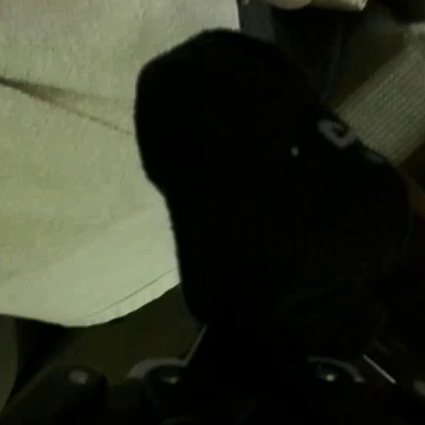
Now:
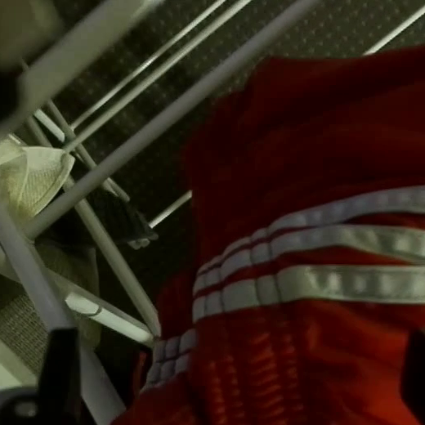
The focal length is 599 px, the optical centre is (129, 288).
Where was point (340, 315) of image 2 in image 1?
out of view
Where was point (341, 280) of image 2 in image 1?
out of view
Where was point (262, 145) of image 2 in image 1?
out of view
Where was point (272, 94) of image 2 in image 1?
out of view
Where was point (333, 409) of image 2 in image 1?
out of view
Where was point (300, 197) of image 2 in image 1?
out of view
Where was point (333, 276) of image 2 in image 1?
out of view
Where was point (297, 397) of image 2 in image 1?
out of view
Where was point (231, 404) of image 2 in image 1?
out of view
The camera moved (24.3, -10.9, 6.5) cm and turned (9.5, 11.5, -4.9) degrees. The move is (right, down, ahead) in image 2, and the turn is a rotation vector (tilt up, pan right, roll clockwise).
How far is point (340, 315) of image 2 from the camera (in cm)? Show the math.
In image 1: out of view, so can't triangulate
Depth ≈ 18.0 cm
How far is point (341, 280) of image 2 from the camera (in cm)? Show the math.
In image 1: out of view, so can't triangulate
Depth ≈ 18.1 cm
